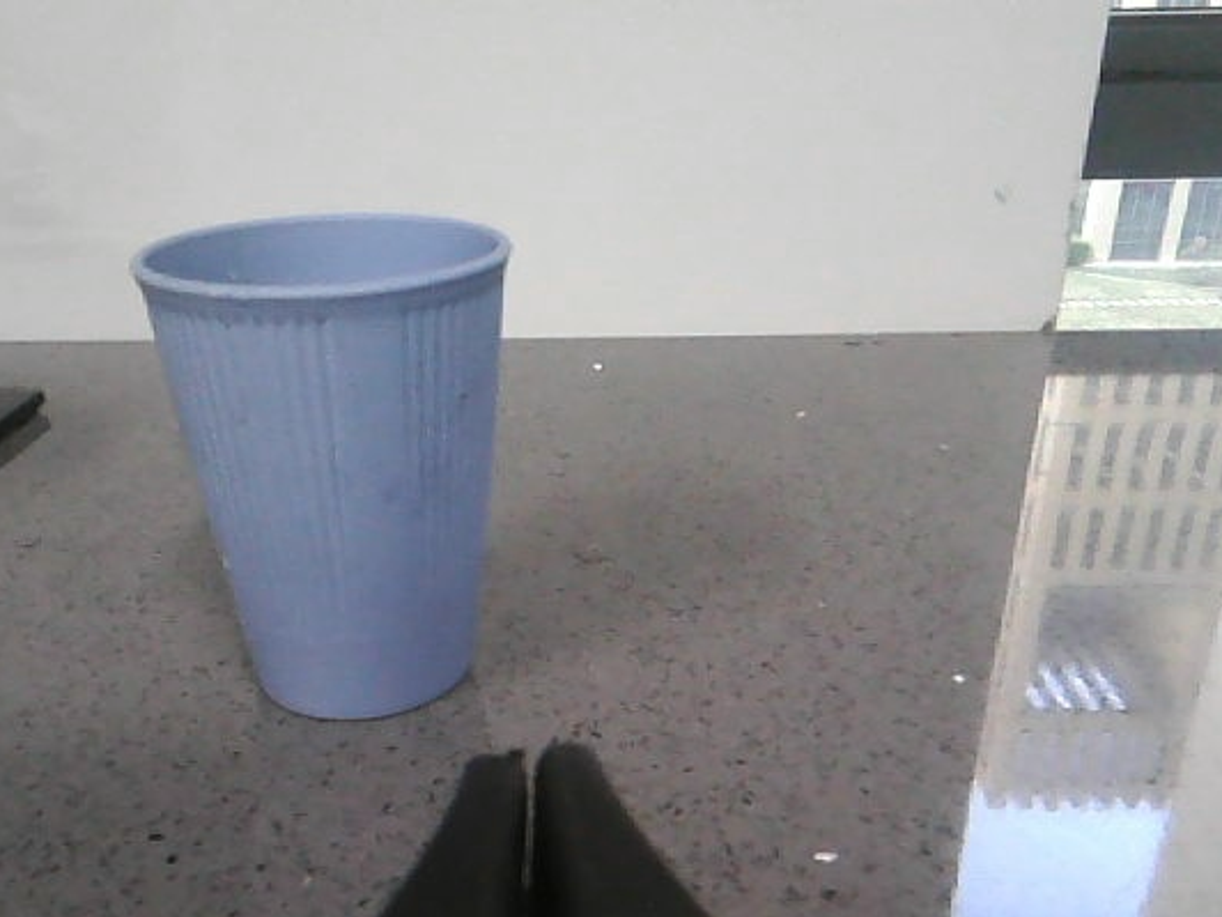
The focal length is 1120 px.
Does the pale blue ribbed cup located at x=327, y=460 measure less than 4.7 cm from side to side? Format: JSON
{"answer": false}
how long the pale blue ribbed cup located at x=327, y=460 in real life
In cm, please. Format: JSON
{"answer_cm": 12.6}
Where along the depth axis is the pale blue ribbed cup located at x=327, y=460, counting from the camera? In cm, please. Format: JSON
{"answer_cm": 23.4}
